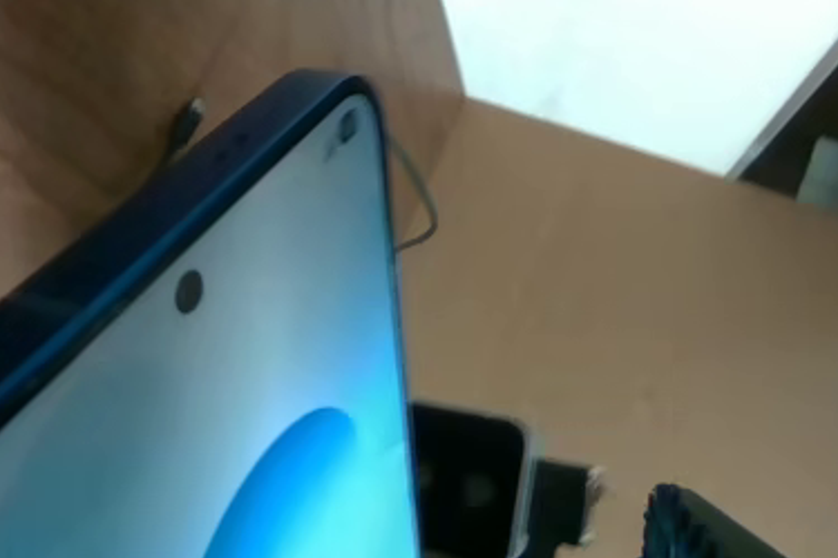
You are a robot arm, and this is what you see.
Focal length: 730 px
> Can you see if the phone at pixel (231, 451) is left of the fingertips?
yes
> Vertically, in the tool's frame, how far is it from the tool tip's line to the phone at pixel (231, 451)?
up 1.1 inches
> How far away from the viewer does the phone at pixel (231, 451) sit?
2.7 inches
